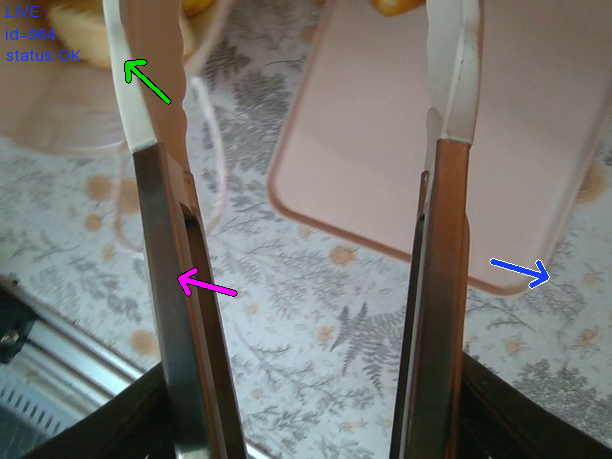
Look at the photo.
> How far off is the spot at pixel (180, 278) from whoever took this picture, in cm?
7.5cm
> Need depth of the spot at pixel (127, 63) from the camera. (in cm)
8.3cm
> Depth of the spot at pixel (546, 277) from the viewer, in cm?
34.0cm
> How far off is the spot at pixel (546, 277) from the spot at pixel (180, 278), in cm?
36.3cm
